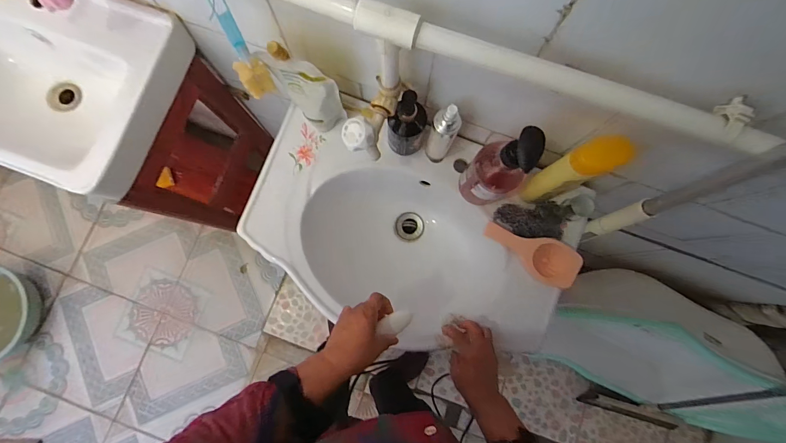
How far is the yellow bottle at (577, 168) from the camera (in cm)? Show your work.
Opposite edges: (518, 194), (634, 143)
Physical size ≈ 19.3 cm
Size in the image = √((634 - 518)² + (194 - 143)²) = 127 px
Focal length ≈ 360 px
Distance from the camera = focal length × physical size / size in the image = 360 × 19.3 / 127 = 54.7 cm
